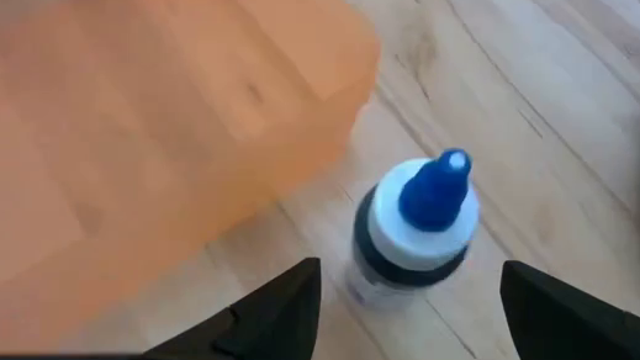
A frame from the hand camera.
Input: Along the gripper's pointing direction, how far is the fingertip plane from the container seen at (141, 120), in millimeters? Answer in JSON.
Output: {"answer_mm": 108}
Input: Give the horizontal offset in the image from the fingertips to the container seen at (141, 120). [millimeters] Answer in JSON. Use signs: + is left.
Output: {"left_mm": 130}
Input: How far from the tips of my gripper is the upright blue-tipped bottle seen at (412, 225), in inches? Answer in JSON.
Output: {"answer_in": 0.7}
